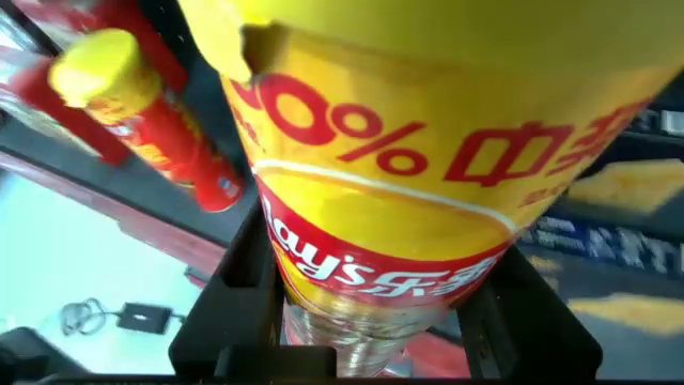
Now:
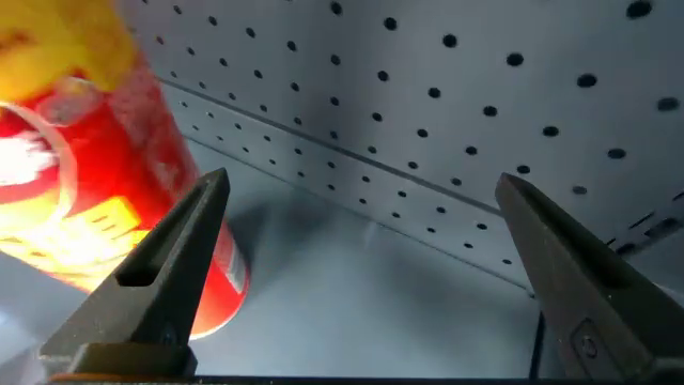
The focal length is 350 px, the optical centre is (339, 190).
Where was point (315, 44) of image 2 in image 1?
out of view
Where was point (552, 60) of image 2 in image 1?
out of view
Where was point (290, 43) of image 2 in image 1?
out of view
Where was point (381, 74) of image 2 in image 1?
out of view
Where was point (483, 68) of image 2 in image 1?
out of view
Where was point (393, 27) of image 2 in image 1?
out of view
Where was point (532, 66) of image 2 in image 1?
out of view
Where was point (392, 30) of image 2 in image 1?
out of view
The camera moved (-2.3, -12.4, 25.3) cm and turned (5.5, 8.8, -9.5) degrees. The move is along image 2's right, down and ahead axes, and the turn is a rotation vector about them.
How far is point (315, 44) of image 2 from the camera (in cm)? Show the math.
Match in image 1: out of view, so can't triangulate
Depth by eye ≈ 16.9 cm
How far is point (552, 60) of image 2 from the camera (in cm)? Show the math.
Match in image 1: out of view, so can't triangulate
Depth by eye ≈ 12.6 cm
